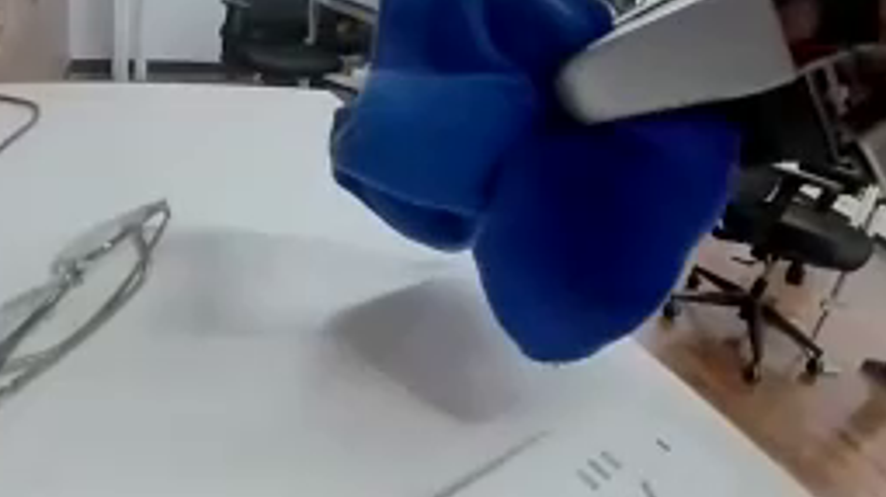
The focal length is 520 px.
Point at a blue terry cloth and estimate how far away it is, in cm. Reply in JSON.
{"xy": [581, 224], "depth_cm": 16.0}
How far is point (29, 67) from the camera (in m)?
1.64
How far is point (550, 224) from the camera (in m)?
0.16
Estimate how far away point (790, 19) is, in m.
0.12
